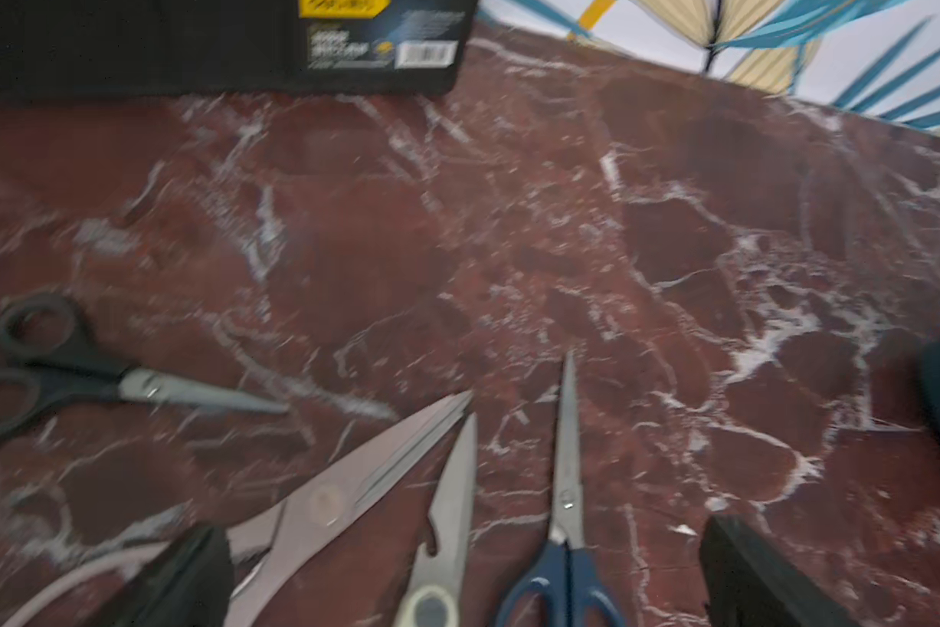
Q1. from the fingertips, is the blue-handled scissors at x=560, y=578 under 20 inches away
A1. Yep

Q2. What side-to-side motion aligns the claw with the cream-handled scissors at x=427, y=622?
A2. Left 0.015 meters

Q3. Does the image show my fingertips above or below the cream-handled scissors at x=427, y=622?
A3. Above

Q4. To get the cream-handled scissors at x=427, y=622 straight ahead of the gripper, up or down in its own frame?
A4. Down

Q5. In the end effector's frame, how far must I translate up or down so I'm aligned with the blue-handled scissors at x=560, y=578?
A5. Down 0.146 meters

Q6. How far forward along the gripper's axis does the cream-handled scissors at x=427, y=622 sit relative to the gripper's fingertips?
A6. Roughly 0.063 meters

